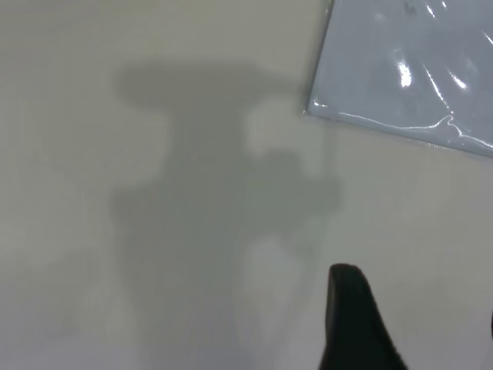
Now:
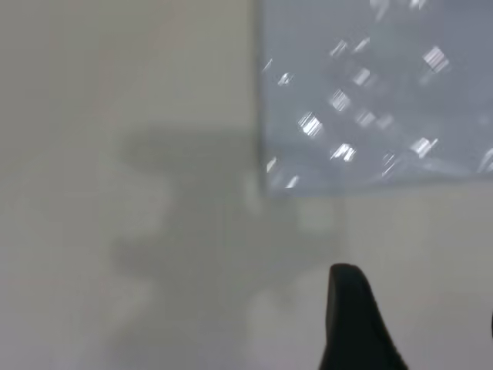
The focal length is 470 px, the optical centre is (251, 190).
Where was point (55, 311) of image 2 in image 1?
[48, 190]
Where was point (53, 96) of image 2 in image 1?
out of view
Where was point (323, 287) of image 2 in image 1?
[321, 234]
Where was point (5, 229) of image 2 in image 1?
[14, 92]
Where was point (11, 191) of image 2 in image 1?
[29, 54]
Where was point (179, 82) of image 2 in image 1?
out of view
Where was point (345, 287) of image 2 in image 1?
on the gripper
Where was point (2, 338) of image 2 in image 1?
out of view
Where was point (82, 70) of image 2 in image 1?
out of view
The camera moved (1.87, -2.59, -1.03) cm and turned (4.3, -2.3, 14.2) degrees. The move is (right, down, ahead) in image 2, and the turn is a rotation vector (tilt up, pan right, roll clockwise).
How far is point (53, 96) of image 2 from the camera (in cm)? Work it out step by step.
Match in image 1: out of view, so can't triangulate
Estimated depth ≈ 29.5 cm
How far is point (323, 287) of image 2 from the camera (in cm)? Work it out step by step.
Match in image 1: (321, 234)
Lens distortion: small
Without the rotation = (321, 234) rotated by (-4.3, 2.3, -14.2) degrees = (354, 249)
Disparity in y = 249 - 287 = -38 px
Pixels from centre = 249 - 190 = 59 px
Depth = (focal length * move down - pixels from centre * move ahead) / disparity = (470 * (-2.59) - 59 * (-1.03)) / (-38) = (-1217.3 - (-60.77)) / (-38) = -1156.53 / (-38) = 30.4 cm
